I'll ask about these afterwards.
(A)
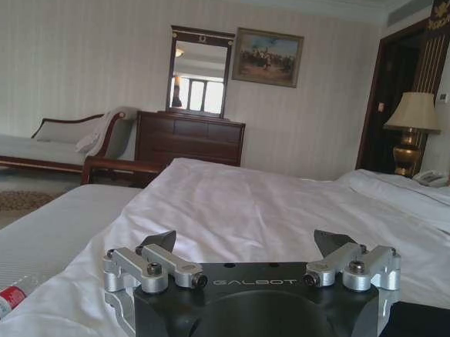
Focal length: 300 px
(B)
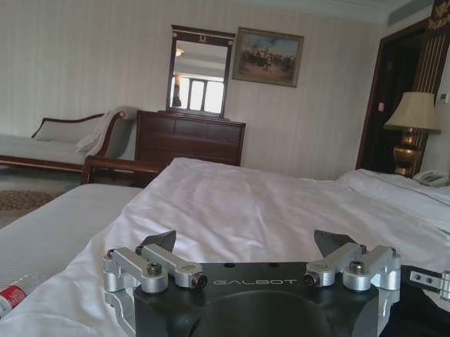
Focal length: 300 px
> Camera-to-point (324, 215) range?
3 feet.
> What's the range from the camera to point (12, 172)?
11 feet.
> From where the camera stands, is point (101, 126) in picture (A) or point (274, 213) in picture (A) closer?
Point (274, 213) in picture (A).
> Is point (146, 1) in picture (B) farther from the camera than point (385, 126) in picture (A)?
Yes.
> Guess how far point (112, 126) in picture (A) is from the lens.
10 feet.
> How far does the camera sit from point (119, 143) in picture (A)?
11 feet.
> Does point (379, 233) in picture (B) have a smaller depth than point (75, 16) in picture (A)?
Yes.
